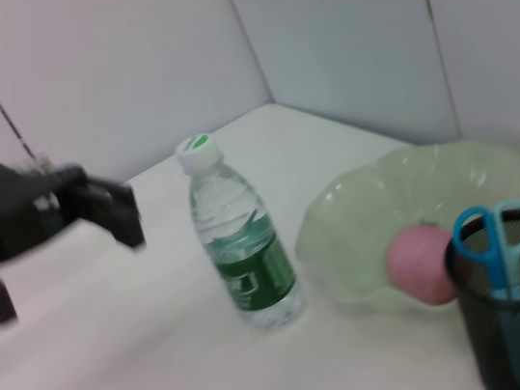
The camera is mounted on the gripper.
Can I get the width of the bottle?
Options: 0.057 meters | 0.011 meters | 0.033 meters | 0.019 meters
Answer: 0.057 meters
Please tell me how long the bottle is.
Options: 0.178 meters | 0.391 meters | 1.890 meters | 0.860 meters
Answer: 0.178 meters
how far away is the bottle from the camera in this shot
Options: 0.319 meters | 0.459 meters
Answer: 0.459 meters
